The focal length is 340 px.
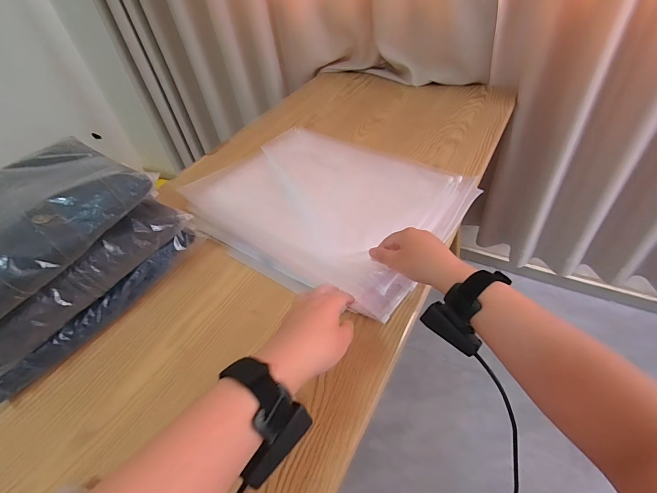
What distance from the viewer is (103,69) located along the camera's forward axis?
1.798m

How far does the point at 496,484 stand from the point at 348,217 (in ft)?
2.932

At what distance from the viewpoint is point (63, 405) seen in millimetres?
416

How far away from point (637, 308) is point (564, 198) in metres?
0.555

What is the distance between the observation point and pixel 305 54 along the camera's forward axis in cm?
107.9

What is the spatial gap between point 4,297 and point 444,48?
998 millimetres

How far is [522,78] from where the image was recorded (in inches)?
32.85

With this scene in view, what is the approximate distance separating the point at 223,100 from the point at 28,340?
1.068 metres

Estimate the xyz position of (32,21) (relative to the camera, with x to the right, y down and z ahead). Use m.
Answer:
(-1.272, -0.970, 1.478)

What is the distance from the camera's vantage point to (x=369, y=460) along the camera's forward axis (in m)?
1.024

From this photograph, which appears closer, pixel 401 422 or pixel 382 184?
pixel 382 184

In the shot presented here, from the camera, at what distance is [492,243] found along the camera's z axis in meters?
1.192

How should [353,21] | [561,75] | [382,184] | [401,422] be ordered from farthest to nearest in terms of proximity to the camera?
1. [401,422]
2. [353,21]
3. [561,75]
4. [382,184]

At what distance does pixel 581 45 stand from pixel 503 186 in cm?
40.3

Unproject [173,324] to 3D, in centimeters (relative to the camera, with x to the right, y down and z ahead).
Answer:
(-21.6, 10.9, 47.7)

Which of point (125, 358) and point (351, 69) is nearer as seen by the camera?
point (125, 358)

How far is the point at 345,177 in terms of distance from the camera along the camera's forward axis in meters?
0.618

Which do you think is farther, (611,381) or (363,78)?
(363,78)

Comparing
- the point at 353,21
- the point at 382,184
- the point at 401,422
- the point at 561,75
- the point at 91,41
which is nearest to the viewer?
the point at 382,184

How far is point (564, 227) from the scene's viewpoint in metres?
1.003

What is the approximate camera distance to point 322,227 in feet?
1.827

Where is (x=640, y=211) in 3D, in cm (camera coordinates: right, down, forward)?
(84.6, -9.5, 90.0)

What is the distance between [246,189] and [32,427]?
437 millimetres
